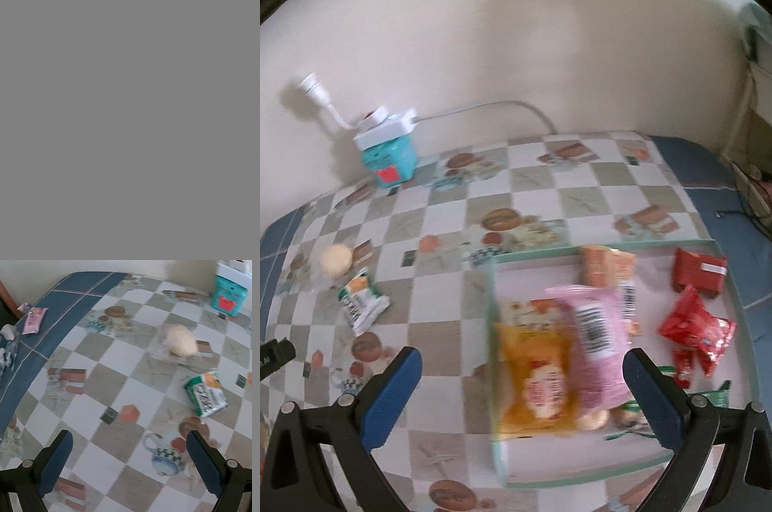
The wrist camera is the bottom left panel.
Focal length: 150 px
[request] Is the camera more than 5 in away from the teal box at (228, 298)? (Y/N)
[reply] Y
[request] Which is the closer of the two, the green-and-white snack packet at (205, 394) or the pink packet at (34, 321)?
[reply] green-and-white snack packet
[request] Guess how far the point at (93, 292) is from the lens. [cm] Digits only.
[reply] 37.3
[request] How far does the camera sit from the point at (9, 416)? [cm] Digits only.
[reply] 25.7
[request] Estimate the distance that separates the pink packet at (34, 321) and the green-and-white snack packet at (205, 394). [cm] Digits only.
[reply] 42.0
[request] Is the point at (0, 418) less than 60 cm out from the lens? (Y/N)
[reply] Y
